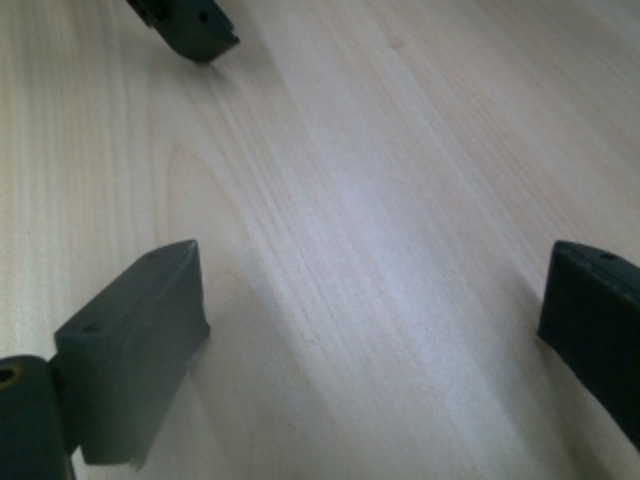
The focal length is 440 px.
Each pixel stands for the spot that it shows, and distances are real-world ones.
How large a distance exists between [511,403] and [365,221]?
0.181ft

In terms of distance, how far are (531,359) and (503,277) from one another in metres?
0.021

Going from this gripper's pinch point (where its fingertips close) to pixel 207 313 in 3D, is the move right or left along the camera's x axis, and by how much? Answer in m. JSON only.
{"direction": "left", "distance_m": 0.040}

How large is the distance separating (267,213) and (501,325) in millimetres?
66

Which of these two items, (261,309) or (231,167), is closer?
(261,309)

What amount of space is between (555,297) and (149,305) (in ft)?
0.241

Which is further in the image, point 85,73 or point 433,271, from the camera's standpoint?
point 85,73

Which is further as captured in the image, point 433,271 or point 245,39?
point 245,39

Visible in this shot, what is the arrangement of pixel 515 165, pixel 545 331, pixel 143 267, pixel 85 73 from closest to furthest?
pixel 143 267
pixel 545 331
pixel 515 165
pixel 85 73

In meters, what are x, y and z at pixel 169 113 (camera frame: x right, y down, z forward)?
(-0.047, -0.040, 0.138)

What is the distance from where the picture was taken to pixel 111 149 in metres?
0.131

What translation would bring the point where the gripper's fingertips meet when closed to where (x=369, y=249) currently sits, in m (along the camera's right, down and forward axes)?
(0.000, -0.004, 0.000)

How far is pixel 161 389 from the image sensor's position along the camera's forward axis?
70 millimetres

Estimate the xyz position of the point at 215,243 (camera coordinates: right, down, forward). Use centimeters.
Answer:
(-2.7, 0.1, 11.5)

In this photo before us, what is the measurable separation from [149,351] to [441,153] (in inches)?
3.77

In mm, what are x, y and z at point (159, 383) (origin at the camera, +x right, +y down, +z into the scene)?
(-25, 23, 69)

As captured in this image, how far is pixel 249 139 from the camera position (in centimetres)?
13.1

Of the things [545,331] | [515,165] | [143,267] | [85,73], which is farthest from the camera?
[85,73]

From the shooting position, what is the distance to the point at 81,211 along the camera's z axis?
12.1 cm

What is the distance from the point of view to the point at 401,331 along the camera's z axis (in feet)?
0.332

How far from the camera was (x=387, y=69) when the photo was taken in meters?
0.144

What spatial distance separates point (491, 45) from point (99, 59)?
0.446 ft

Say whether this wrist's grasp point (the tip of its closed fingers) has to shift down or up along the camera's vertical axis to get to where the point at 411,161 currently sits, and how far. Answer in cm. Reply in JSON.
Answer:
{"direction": "up", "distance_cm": 2.9}

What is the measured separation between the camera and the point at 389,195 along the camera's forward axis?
120mm

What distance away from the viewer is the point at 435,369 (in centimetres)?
9.7

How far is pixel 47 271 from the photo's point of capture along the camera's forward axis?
0.369ft

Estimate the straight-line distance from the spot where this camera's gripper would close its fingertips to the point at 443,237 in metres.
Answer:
0.021
